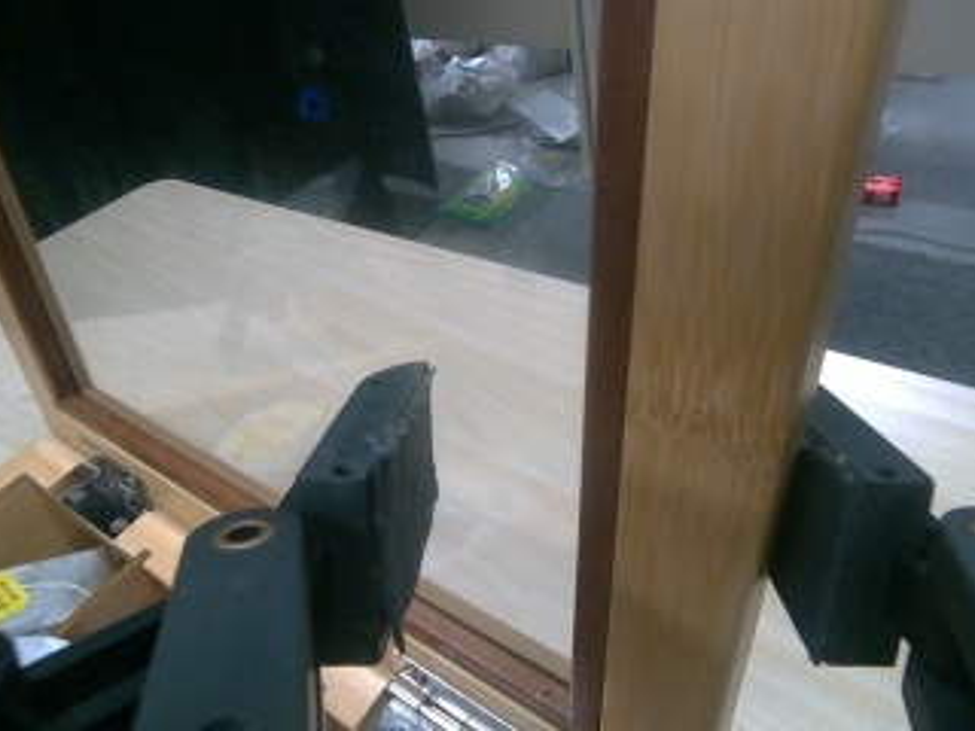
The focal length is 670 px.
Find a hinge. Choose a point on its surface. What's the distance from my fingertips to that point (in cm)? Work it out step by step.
Where the fingertips would meet: at (575, 404), depth ≈ 11.2 cm
Hinge: at (105, 494), depth ≈ 19.9 cm
Forward = object depth − fingertip depth = 19.9 − 11.2 = 8.7 cm
Right of the fingertips ≈ -13.5 cm
Down from the fingertips ≈ 3.3 cm
Total distance = √(forward² + right² + down²) = √(8.7² + (-13.5)² + 3.3²) = 16.4 cm
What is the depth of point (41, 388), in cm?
20.5
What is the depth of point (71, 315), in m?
0.191
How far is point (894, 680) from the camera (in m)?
0.196
